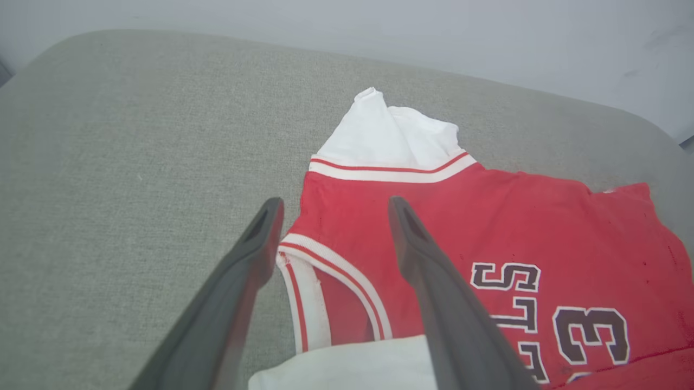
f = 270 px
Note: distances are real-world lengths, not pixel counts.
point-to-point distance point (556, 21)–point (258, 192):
0.67 metres
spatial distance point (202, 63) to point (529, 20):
0.60 metres
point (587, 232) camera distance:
0.26 metres
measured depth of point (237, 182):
0.22 metres
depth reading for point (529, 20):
0.51 metres
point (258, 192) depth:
0.22 metres
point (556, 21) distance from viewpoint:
0.51 metres
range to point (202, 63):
0.32 metres
